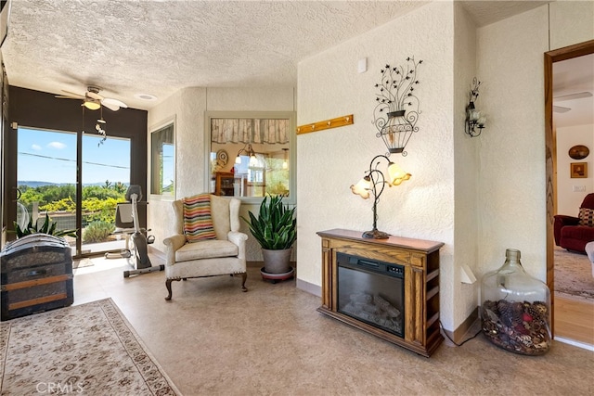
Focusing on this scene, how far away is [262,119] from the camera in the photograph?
13.0ft

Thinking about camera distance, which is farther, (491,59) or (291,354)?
(491,59)

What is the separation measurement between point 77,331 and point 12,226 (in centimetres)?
272

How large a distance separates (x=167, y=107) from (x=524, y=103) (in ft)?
15.1

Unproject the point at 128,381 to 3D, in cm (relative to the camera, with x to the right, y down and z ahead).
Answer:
(-101, 110, 160)

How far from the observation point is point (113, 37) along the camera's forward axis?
101 inches

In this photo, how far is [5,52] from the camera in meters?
2.80

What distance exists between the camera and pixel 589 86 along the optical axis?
3289 mm

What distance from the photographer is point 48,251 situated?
2.56 meters

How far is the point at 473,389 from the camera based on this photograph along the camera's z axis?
60.1 inches

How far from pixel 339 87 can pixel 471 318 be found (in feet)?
7.96

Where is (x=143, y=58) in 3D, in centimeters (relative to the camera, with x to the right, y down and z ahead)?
(-173, -157, 300)

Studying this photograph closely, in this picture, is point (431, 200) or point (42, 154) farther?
point (42, 154)

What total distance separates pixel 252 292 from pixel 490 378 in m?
2.16

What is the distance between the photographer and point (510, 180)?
219 cm

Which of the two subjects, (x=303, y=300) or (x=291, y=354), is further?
(x=303, y=300)

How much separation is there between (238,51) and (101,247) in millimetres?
4099

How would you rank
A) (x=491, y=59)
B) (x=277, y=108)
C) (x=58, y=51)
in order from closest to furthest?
(x=491, y=59) < (x=58, y=51) < (x=277, y=108)

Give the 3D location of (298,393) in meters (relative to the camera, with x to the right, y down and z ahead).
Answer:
(0.01, 1.10, 1.50)

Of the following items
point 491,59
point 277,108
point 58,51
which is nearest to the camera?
point 491,59

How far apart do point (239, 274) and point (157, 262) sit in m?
1.66

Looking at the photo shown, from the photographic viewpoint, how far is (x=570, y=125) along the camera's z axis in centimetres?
546

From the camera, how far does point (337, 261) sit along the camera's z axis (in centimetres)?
234
